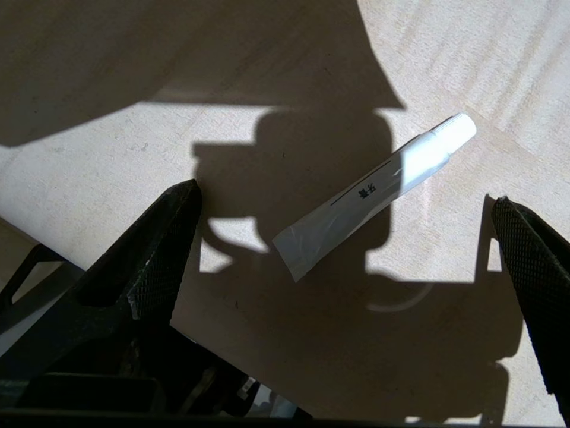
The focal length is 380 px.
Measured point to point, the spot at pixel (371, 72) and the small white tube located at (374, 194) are 4.0 cm apart.
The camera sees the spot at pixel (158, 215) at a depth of 10.1 cm.
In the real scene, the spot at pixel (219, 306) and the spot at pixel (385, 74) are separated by 9.6 cm, point to point.
